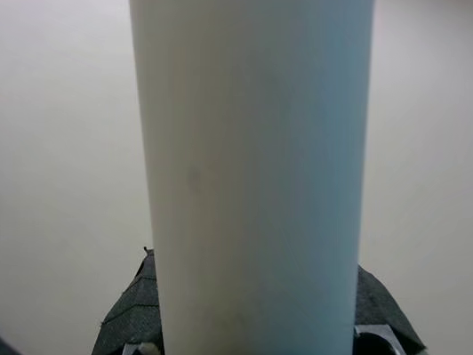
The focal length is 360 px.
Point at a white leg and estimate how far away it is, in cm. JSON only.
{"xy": [251, 195], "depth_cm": 5.5}
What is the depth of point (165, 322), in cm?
6.2
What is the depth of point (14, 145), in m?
0.784
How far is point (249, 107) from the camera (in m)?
0.052
